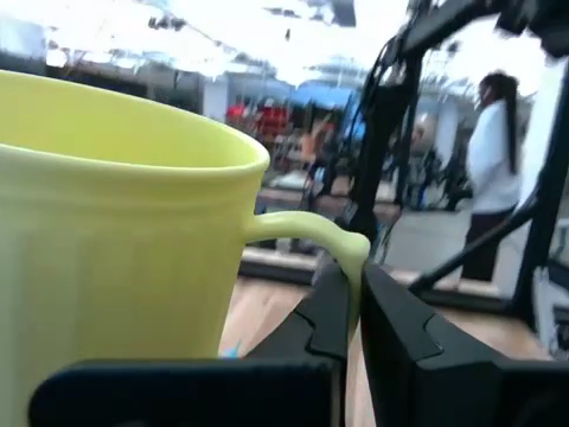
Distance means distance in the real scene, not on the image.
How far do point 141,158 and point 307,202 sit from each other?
5.588 feet

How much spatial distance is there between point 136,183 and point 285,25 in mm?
4839

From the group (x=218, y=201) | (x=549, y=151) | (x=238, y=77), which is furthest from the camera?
(x=238, y=77)

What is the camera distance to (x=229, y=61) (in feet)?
15.041

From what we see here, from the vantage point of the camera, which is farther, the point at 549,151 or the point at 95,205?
the point at 549,151

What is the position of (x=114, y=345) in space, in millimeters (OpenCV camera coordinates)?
(-34, 27, 81)

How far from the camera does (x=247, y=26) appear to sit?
4.446 metres

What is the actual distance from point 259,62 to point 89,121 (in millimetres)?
4770

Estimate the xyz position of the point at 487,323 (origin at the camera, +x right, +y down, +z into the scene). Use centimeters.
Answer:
(38.9, 21.0, 69.5)

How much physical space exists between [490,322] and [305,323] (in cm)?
76.8

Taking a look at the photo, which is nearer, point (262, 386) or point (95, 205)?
point (262, 386)

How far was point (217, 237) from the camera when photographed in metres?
0.086

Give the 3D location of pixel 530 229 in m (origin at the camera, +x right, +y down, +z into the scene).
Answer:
(0.466, 0.030, 0.680)

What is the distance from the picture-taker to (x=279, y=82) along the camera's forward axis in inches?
178.78

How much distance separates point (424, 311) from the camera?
0.073 metres

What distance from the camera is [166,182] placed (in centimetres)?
7.2

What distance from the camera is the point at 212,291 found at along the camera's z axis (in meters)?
0.093

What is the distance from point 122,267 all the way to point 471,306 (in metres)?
0.794

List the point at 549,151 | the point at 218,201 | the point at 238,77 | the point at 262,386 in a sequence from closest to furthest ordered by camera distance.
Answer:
the point at 262,386
the point at 218,201
the point at 549,151
the point at 238,77

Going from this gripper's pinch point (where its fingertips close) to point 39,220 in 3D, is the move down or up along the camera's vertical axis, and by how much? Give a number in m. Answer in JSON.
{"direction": "up", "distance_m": 0.019}

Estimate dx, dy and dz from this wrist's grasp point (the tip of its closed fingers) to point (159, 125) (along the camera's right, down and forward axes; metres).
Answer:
(-0.063, -0.050, 0.027)

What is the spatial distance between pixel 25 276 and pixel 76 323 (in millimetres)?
12

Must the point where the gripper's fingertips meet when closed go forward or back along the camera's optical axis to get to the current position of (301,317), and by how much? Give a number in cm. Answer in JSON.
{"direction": "back", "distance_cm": 3.5}

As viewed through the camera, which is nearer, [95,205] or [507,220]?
[95,205]

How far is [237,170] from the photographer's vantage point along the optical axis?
0.084 m

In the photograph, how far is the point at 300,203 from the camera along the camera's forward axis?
1.824 metres

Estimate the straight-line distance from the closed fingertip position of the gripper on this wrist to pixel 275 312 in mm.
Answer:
607
